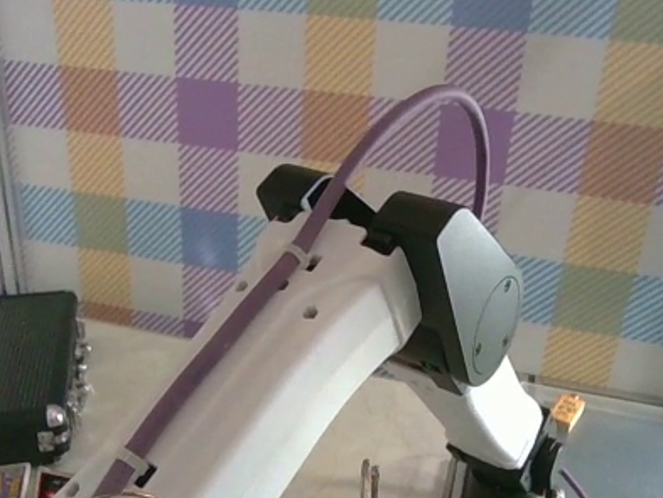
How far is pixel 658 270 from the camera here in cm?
78.8

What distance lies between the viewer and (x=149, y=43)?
894 millimetres

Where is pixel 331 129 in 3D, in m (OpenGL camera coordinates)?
(0.001, 0.151, -0.858)

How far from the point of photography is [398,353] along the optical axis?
1.046 ft

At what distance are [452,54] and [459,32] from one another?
0.98 inches

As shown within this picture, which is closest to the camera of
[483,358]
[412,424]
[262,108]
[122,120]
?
[483,358]

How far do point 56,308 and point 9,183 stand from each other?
0.284 meters

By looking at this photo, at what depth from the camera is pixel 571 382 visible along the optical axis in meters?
0.859

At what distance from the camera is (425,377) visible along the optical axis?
33.3 centimetres

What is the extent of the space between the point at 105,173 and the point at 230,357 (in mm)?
796

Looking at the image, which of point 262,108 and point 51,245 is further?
point 51,245

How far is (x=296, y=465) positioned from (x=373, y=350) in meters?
0.054

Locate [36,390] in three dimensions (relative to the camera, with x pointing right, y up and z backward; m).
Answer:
(-0.292, -0.141, -0.655)

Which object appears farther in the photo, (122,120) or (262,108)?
(122,120)

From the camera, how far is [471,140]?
0.807 meters

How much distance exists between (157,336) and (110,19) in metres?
0.423

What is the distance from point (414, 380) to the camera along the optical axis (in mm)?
350

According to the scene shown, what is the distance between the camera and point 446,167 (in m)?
0.827

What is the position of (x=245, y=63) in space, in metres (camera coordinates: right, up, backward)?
(-0.108, 0.234, -0.864)

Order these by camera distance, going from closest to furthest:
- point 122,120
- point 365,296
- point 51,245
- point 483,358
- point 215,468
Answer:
1. point 215,468
2. point 365,296
3. point 483,358
4. point 122,120
5. point 51,245

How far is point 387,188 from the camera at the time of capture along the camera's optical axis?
859 mm

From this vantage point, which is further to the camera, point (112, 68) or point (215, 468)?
point (112, 68)

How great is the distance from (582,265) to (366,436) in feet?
1.126
